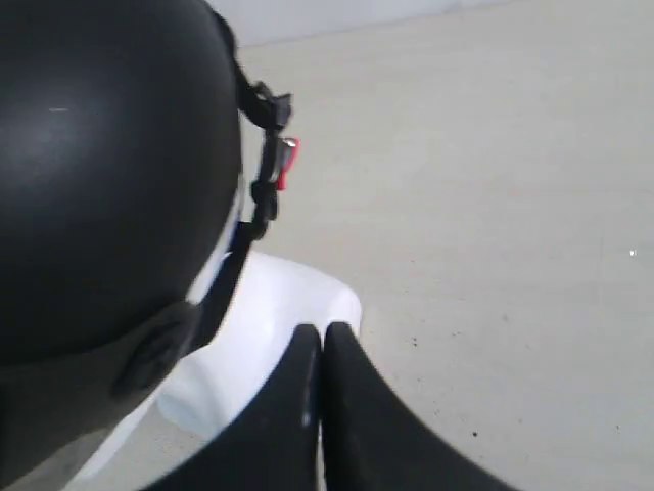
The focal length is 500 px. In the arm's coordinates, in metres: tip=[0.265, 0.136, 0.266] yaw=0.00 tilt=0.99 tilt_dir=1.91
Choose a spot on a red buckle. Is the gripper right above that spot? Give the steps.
Red buckle: at (287, 163)
Spot straight below the gripper: (507, 474)
Error right in the image ~ -0.059 m
Error up in the image ~ 0.132 m
Image right, in the arm's axes = (cos(yaw), sin(yaw)) = (cos(0.00), sin(0.00)) = (1.000, 0.000)
Image up, in the arm's axes = (-sin(yaw), cos(yaw)) = (0.000, 1.000)
Move = error right * image right + error up * image up = -0.059 * (1.000, 0.000) + 0.132 * (0.000, 1.000) = (-0.059, 0.132) m
Target = tip + move = (0.265, 0.136) + (-0.059, 0.132) = (0.206, 0.268) m
Length of the move = sqrt((-0.059)**2 + 0.132**2) = 0.145 m
Lined up (within 0.02 m)? 0.145 >= 0.02, so no
